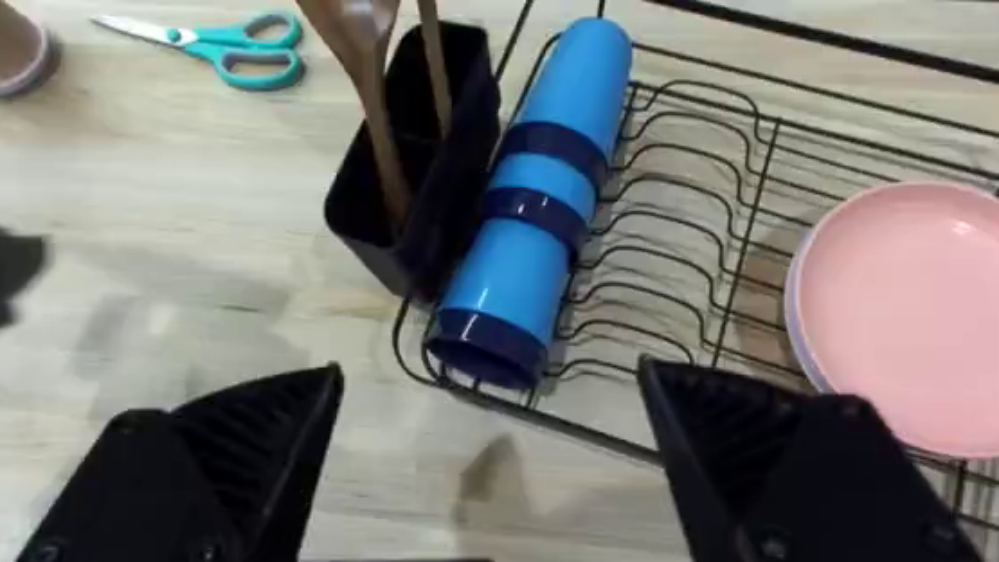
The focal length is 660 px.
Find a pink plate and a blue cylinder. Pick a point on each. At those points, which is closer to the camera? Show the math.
Pink plate: pixel (918, 269), depth ≈ 43.7 cm
Blue cylinder: pixel (492, 335), depth ≈ 38.0 cm
Comparison: 38.0 < 43.7
Answer: blue cylinder
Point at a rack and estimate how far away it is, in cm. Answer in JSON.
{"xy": [735, 164], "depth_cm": 50.6}
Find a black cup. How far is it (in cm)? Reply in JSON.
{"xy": [411, 260], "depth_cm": 38.5}
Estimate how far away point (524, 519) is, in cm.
43.9
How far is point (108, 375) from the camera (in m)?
0.488
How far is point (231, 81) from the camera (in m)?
0.555
